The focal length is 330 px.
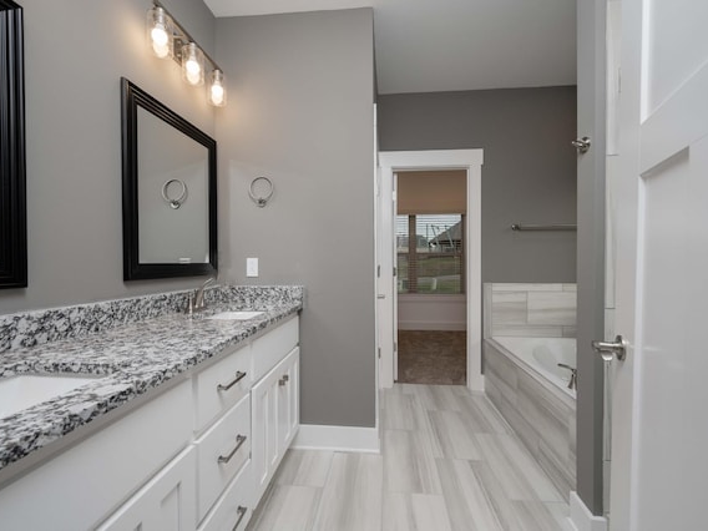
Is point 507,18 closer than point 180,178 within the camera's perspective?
No

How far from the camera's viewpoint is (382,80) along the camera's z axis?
9.27 ft

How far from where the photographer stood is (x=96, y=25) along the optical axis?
125 centimetres

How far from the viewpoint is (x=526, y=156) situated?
2.91m

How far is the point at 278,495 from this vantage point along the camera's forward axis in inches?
63.1

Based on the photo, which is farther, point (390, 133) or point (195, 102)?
point (390, 133)

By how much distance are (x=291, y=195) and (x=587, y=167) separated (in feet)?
4.97

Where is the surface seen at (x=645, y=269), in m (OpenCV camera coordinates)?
(0.61, 0.01, 0.67)

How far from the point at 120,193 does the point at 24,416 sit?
1.08m

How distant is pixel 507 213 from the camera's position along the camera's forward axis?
115 inches

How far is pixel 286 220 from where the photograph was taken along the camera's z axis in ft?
6.67

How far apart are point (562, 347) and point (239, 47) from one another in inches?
130

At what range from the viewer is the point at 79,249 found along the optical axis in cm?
118

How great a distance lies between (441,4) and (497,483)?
8.88 ft

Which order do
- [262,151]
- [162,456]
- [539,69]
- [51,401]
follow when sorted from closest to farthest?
[51,401], [162,456], [262,151], [539,69]

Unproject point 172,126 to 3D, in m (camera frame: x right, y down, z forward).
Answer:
(-0.90, -0.69, 1.66)

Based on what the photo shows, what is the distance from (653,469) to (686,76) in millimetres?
718

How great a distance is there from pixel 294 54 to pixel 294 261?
127 cm

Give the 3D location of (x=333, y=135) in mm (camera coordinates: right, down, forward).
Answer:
(-121, -787, 1997)

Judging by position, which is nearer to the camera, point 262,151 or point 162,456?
point 162,456

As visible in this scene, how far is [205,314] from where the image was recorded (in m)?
1.66

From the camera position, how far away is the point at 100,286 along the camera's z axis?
1.27 meters

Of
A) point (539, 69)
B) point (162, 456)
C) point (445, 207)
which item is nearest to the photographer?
point (162, 456)
